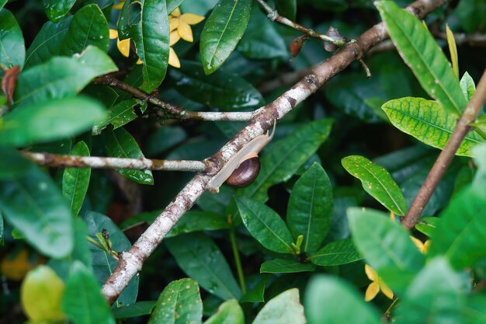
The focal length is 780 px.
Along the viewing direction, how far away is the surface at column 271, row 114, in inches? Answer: 19.9 in
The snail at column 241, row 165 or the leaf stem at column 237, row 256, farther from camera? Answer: the leaf stem
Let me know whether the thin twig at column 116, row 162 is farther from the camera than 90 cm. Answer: no
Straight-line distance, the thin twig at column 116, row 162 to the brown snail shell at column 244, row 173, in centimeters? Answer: 9.3 cm
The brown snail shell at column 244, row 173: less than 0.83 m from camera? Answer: yes
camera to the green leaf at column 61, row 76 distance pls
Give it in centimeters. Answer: 39.1 cm
